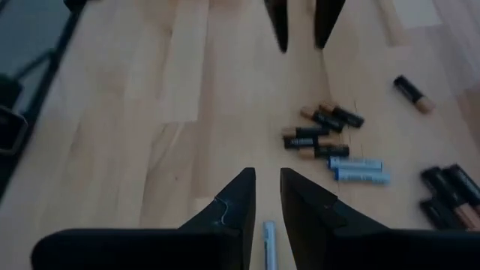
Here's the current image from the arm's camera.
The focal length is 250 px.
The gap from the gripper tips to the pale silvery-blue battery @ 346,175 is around 4.8 inches.
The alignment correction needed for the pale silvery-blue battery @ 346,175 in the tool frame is 3.0 inches to the right and 1.8 inches down.
